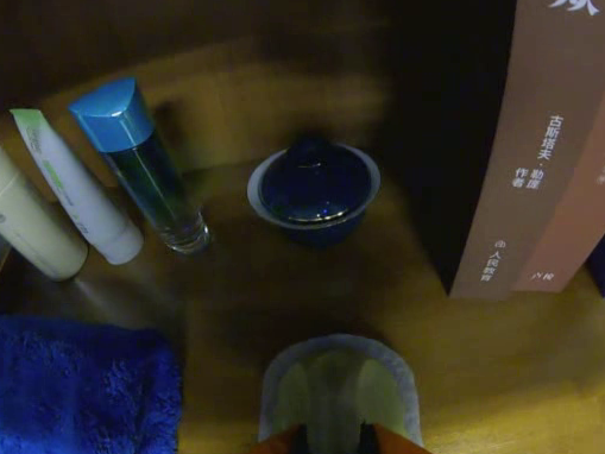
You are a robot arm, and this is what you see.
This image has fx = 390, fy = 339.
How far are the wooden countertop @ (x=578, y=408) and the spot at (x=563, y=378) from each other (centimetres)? 2.2 centimetres
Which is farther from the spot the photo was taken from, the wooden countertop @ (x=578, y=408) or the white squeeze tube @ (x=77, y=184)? the white squeeze tube
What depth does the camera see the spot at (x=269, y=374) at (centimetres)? 18.4 centimetres
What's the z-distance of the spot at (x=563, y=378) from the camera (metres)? 0.158 metres
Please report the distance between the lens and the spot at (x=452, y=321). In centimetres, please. 19.6 centimetres
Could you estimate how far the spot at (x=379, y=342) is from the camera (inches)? 7.3 inches
